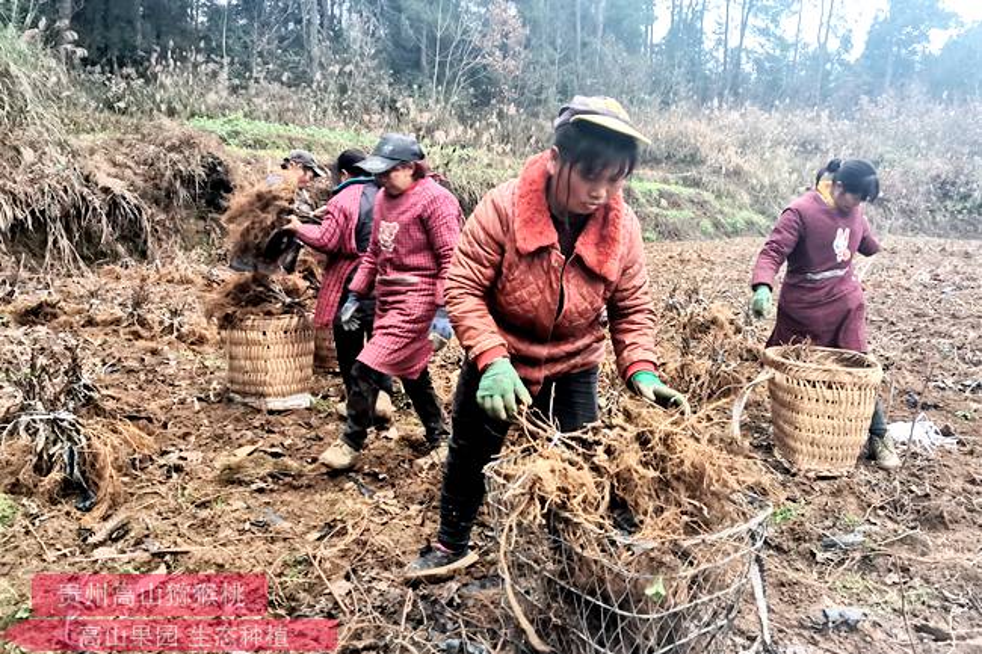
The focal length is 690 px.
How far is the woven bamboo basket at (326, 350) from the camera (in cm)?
510.5
